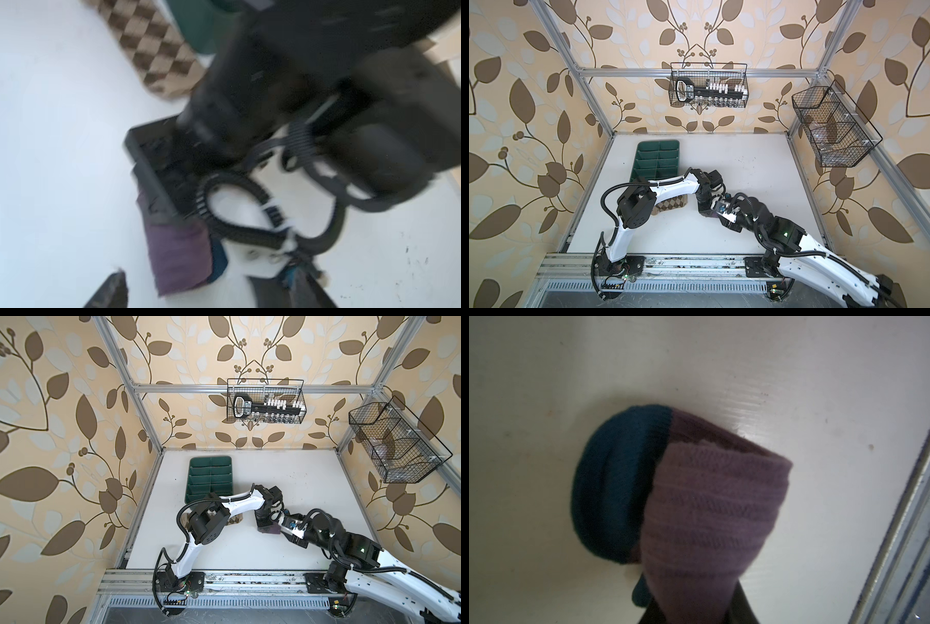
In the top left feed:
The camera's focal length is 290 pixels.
The approach-axis offset between the TCP and the tan argyle sock at (131, 7) is 34.7 centimeters.
Lining up the fingers on the tan argyle sock at (131, 7) means moving them 9.8 centimeters left and 4.6 centimeters up.
